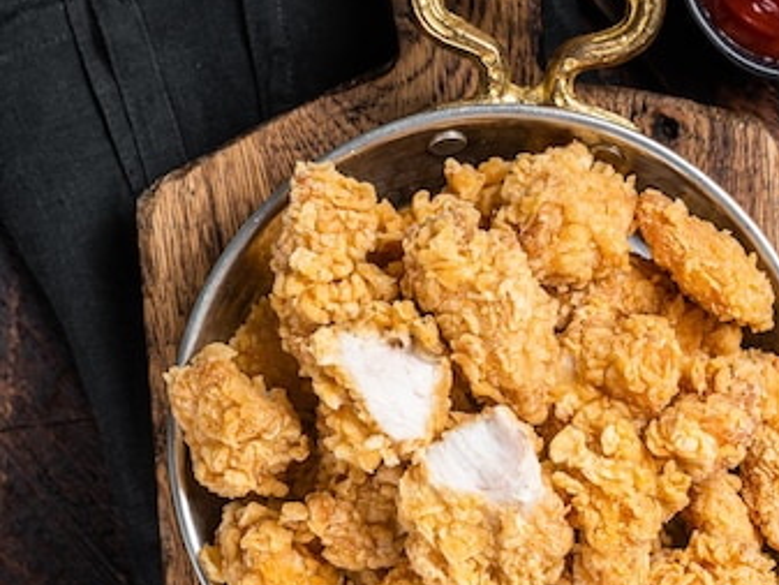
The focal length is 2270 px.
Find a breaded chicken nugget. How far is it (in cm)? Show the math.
Location: (484, 306)
Edges: (433, 209), (544, 419)
Apparent size = √((544 − 433)² + (419 − 209)²) = 238 px
True size ≈ 6.2 cm
Distance = focal length × true size ÷ apparent size = 2270 × 6.2 ÷ 238 = 59.1 cm
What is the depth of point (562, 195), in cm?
60.3
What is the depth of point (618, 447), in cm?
58.5
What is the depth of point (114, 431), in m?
0.703
